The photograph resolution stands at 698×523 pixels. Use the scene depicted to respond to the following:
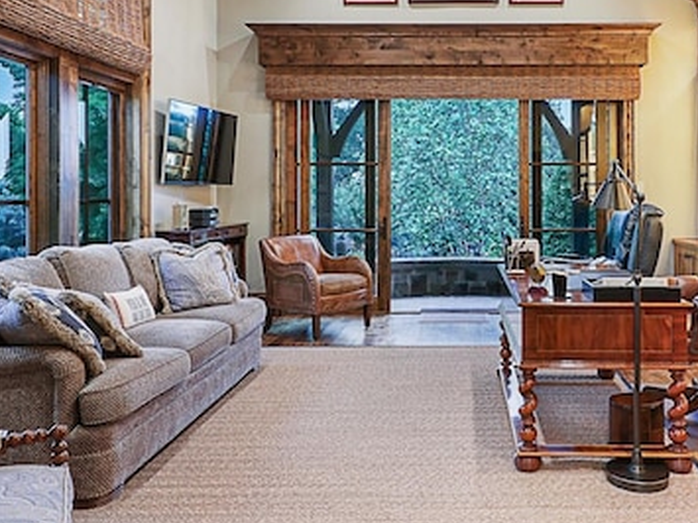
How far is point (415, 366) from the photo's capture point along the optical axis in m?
5.17

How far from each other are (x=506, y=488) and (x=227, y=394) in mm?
2096

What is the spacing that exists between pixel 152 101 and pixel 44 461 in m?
3.41

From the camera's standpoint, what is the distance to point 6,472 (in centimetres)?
215

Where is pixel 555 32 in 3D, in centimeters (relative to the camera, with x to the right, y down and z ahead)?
(196, -218, 669)

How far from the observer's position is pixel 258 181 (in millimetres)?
7415

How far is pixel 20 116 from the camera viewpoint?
15.3 feet

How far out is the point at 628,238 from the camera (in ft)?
17.2

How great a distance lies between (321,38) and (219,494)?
491 centimetres

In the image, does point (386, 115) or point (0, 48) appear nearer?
point (0, 48)

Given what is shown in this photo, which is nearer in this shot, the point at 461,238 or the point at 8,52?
the point at 8,52

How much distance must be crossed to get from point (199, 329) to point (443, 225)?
5.79m

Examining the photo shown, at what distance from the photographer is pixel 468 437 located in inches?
145

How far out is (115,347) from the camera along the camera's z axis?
352 centimetres

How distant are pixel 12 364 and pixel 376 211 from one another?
4446 millimetres

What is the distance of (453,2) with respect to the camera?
271 inches

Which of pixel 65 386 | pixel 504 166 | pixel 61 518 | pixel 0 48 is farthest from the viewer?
pixel 504 166

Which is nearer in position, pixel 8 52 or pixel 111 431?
pixel 111 431

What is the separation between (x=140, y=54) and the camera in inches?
222

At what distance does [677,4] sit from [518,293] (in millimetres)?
4749

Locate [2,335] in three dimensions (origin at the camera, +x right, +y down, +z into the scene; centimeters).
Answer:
(-137, 28, 324)

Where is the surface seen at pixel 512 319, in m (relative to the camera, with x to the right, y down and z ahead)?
(1.01, 0.35, 4.51)

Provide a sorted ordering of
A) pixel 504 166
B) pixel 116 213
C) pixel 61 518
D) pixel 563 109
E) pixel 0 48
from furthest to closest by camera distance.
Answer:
1. pixel 504 166
2. pixel 563 109
3. pixel 116 213
4. pixel 0 48
5. pixel 61 518
